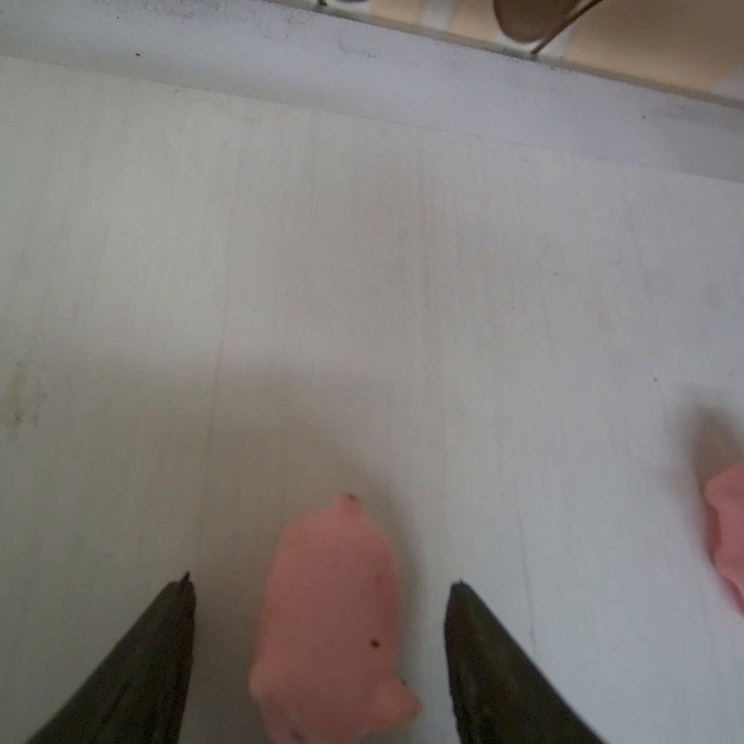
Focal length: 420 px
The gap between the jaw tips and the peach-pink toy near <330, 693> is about 16 millimetres.
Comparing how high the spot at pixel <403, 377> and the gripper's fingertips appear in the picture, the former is higher.
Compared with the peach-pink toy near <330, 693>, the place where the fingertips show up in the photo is higher.
